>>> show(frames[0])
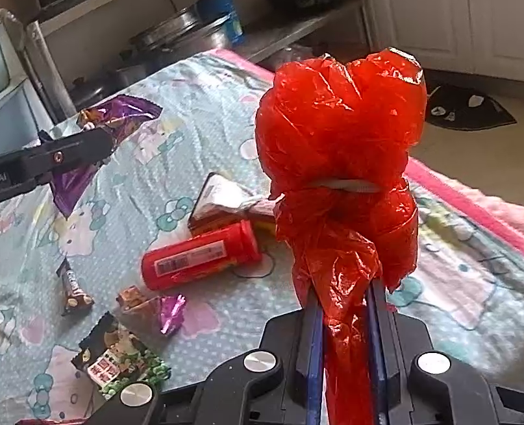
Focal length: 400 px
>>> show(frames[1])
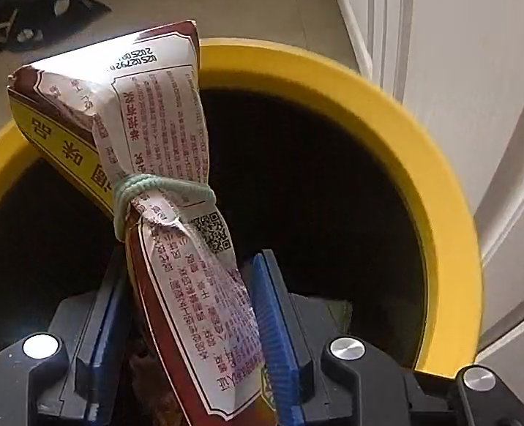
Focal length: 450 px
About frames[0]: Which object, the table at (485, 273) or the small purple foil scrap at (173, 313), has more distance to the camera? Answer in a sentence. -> Of the two, the table at (485, 273) and the small purple foil scrap at (173, 313), the farther is the small purple foil scrap.
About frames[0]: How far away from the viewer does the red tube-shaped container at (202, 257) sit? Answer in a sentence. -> Looking through the camera, the red tube-shaped container at (202, 257) is about 11.2 inches away.
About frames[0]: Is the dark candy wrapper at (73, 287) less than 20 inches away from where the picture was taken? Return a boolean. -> true
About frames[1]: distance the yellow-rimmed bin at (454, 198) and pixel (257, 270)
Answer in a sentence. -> The Euclidean distance from the yellow-rimmed bin at (454, 198) to pixel (257, 270) measures 4.1 inches.
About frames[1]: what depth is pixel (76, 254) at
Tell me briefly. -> Pixel (76, 254) is at a depth of 11.3 inches.
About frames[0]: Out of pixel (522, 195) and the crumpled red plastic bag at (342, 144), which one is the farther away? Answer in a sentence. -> In terms of distance to the camera, between pixel (522, 195) and the crumpled red plastic bag at (342, 144) the larger belongs to pixel (522, 195).
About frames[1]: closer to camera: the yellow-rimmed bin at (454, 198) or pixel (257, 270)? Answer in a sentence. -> When the yellow-rimmed bin at (454, 198) and pixel (257, 270) are compared by distance to the camera, the closer is pixel (257, 270).
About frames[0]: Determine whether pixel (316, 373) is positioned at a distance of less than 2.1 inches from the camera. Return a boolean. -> false
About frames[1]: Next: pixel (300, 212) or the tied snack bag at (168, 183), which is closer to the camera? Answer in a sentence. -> Of pixel (300, 212) and the tied snack bag at (168, 183), the shallower in depth is the tied snack bag at (168, 183).
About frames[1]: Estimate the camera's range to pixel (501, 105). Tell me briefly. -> In camera coordinates, pixel (501, 105) has a depth of 10.0 inches.
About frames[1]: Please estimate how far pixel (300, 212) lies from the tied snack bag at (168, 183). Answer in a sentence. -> The estimated distance from the tied snack bag at (168, 183) to pixel (300, 212) is 7.6 inches.
